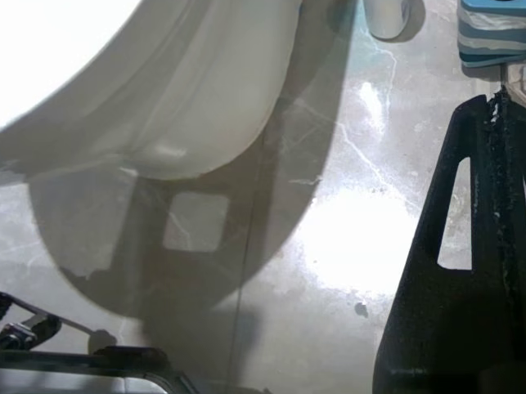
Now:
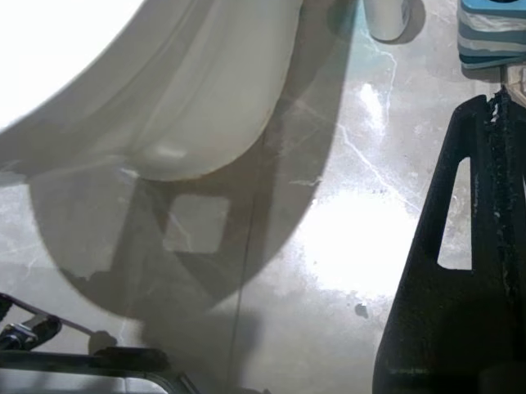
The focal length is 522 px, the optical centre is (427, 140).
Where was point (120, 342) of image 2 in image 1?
[120, 342]
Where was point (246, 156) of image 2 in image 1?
[246, 155]
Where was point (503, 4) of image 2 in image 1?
[503, 2]
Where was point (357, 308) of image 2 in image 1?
[357, 307]
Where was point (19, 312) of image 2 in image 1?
[18, 311]
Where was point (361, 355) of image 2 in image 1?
[361, 354]
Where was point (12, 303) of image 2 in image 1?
[12, 302]
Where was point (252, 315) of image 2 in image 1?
[251, 314]
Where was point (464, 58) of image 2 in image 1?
[464, 56]
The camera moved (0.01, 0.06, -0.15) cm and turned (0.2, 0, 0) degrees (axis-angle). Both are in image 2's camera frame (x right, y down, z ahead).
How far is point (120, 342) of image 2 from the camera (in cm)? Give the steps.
Match in image 1: (120, 342)
Lens distortion: small
Without the rotation = (120, 342) rotated by (-0.2, 0, 0) degrees = (120, 344)
Disparity in y = 344 − 342 = 2 px, too small to triangulate
Estimated depth ≈ 64.0 cm
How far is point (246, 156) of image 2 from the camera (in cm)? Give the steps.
Match in image 1: (246, 155)
Lens distortion: small
Without the rotation = (246, 155) rotated by (-0.2, 0, 0) degrees = (246, 157)
Disparity in y = 157 − 156 = 1 px, too small to triangulate
Estimated depth ≈ 71.9 cm
